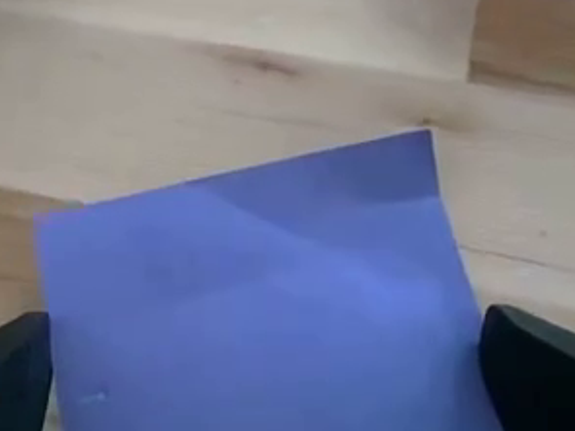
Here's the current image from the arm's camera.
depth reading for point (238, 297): 11.8 cm
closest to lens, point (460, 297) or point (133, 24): Point (460, 297)
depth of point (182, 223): 12.2 cm
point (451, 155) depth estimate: 12.9 cm
